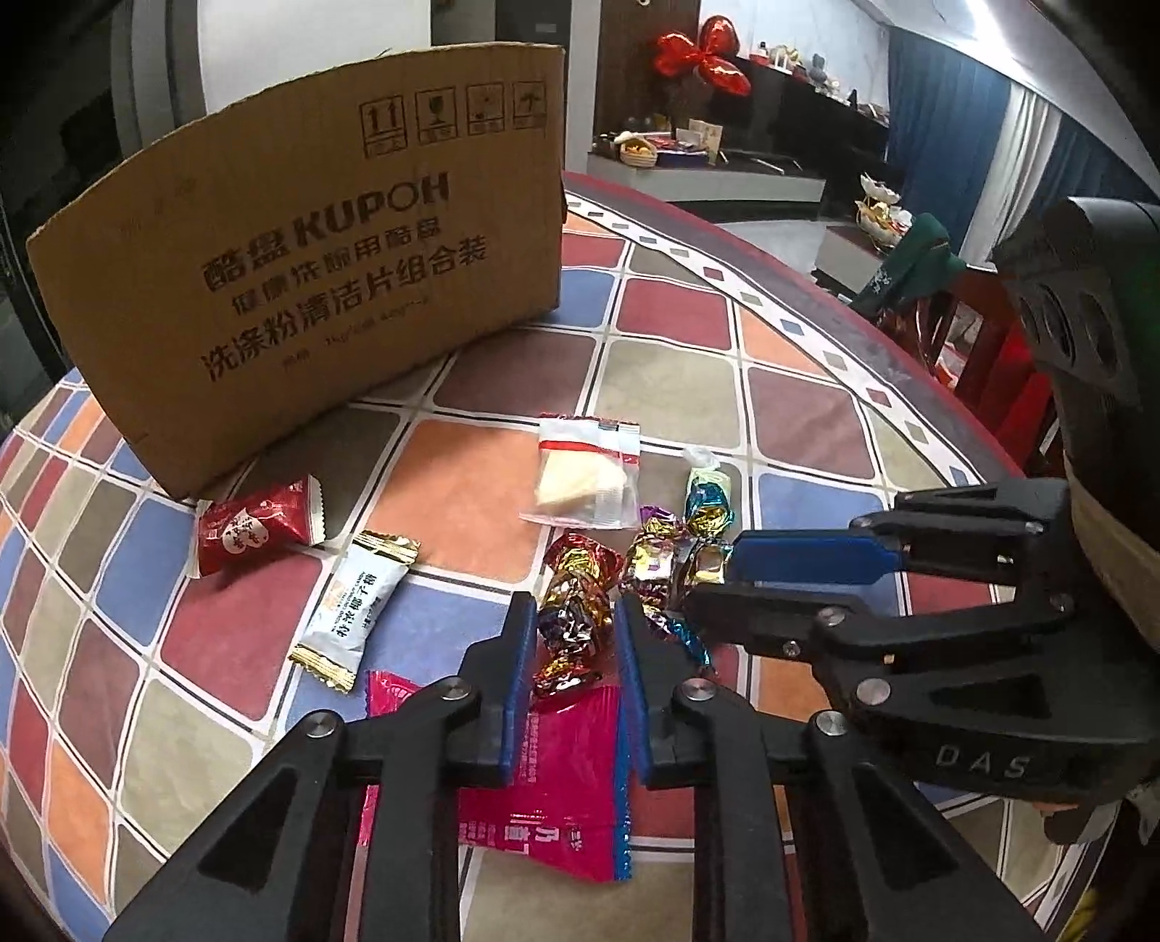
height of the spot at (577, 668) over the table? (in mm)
18 millimetres
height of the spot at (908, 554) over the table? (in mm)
44 millimetres
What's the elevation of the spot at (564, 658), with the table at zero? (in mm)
18 millimetres
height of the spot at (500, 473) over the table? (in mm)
0 millimetres
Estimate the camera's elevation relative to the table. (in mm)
139 millimetres
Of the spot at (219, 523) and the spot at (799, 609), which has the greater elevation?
The spot at (799, 609)
